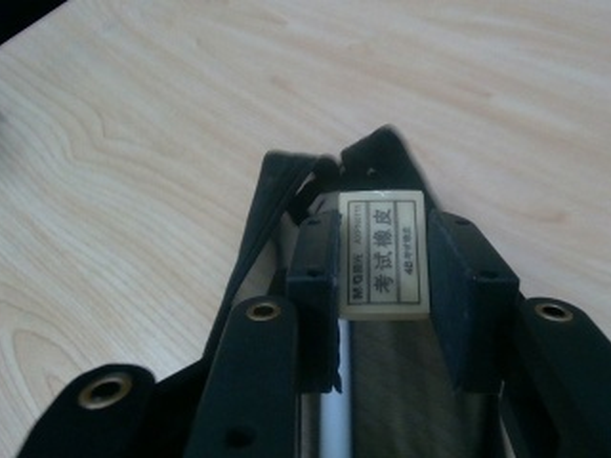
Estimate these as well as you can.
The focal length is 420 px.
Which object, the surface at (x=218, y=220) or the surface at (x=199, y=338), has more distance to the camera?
The surface at (x=218, y=220).

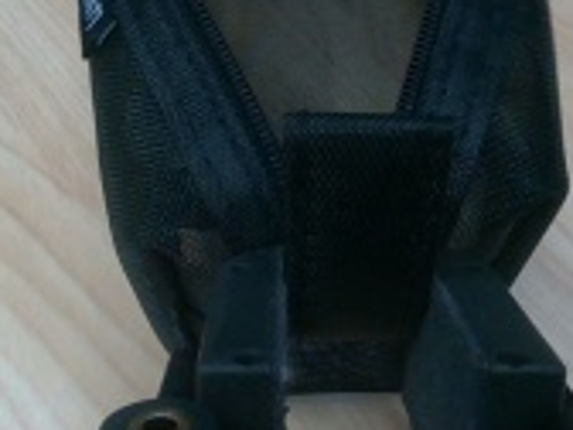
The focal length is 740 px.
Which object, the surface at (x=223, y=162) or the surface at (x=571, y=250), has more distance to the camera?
The surface at (x=571, y=250).

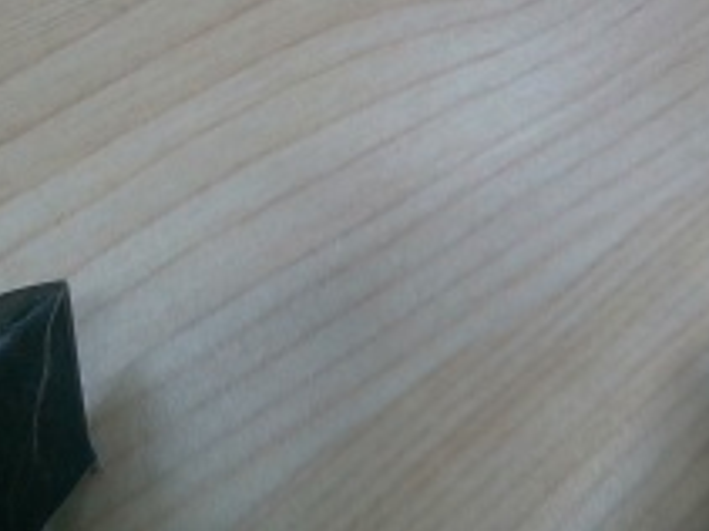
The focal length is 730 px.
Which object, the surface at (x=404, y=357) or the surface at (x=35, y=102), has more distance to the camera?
The surface at (x=35, y=102).

